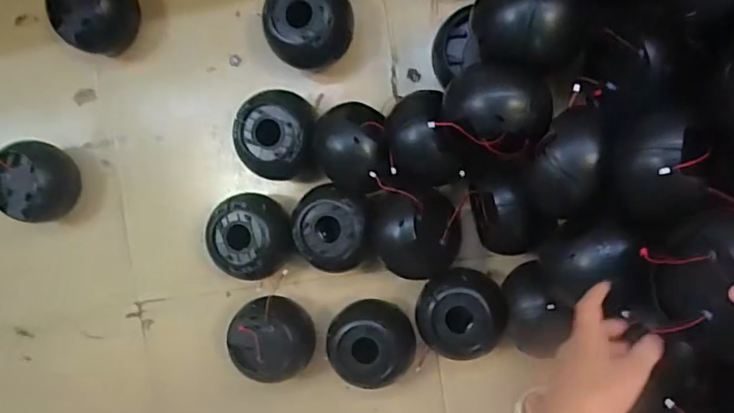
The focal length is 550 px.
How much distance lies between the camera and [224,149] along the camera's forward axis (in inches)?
35.95

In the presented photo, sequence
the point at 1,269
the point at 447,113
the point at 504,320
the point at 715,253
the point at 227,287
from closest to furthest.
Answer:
the point at 715,253 < the point at 447,113 < the point at 504,320 < the point at 227,287 < the point at 1,269

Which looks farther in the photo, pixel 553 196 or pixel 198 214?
pixel 198 214

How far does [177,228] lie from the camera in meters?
0.940

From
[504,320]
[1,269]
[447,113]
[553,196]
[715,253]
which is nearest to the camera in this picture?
[715,253]

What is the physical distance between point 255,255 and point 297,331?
0.428 ft

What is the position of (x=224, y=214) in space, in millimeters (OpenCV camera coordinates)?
(-205, 14, 816)

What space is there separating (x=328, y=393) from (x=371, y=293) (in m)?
0.179

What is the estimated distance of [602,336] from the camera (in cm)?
42.0

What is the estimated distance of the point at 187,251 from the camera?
92.7 cm

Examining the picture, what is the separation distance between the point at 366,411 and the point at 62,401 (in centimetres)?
64.0

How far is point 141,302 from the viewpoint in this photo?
0.953 metres

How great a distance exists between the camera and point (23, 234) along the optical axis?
0.953 metres

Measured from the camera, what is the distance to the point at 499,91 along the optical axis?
0.630m

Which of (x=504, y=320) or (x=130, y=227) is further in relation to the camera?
(x=130, y=227)

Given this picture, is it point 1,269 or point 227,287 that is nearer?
point 227,287

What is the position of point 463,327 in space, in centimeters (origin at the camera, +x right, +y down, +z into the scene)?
(13.9, 17.3, 76.2)

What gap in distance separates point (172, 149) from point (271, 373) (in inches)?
16.02

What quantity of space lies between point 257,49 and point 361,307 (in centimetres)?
43.7

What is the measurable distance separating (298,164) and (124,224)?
0.347m

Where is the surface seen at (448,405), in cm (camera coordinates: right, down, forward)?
(12.8, 31.3, 83.1)

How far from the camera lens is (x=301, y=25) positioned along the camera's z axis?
30.79 inches

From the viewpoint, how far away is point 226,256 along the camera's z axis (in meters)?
0.815
